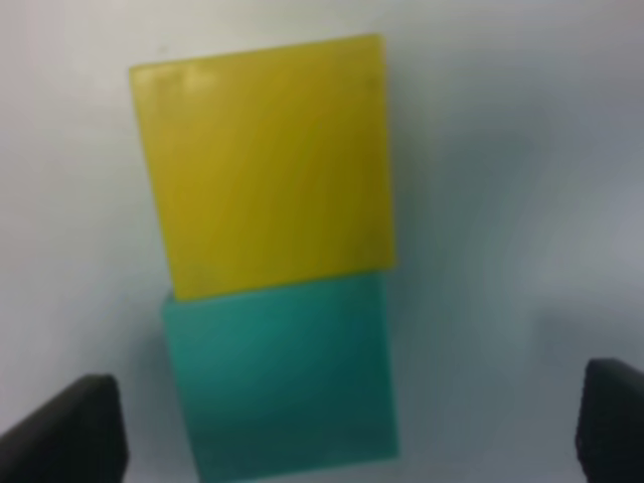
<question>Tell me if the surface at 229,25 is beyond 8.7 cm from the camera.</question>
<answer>yes</answer>
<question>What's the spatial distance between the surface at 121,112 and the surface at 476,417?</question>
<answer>about 11.1 cm</answer>
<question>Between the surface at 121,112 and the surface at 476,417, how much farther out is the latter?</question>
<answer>about 2.8 cm</answer>
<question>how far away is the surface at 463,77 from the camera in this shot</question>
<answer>about 13.1 cm</answer>
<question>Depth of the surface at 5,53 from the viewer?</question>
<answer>about 12.3 cm</answer>
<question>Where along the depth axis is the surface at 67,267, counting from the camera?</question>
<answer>about 13.5 cm</answer>
